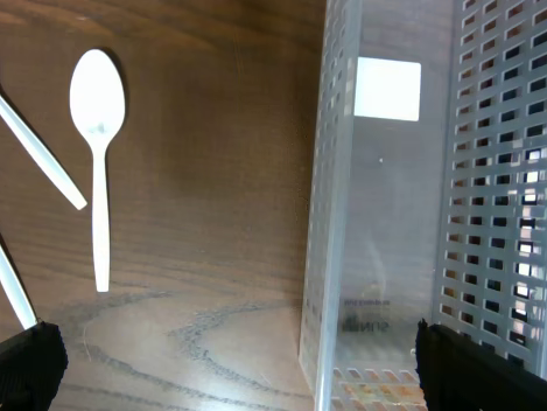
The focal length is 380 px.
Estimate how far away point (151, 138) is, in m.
0.28
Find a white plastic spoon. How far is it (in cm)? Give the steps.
Position in the image: (97, 92)
Endpoints: (97, 50), (97, 290)
Apparent size = 290 − 50 = 240 px
Actual size ≈ 17.2 cm
Depth = focal length × actual size / apparent size = 380 × 17.2 / 240 = 27.2 cm
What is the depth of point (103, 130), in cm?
27.2
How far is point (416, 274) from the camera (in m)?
0.30
